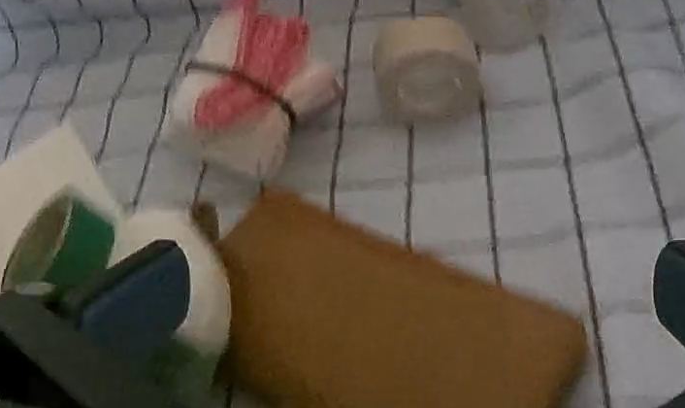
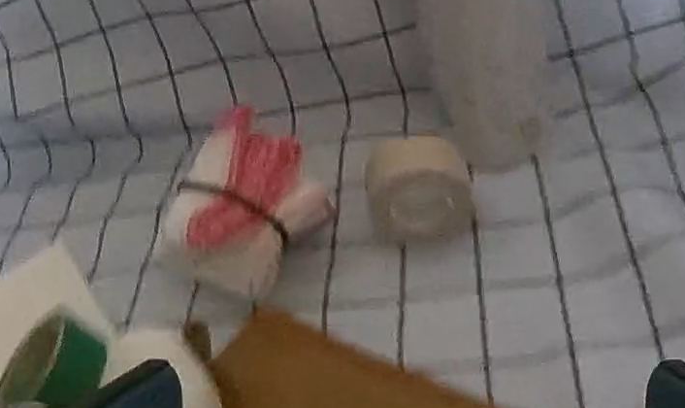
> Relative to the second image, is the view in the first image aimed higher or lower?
Lower.
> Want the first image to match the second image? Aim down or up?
Up.
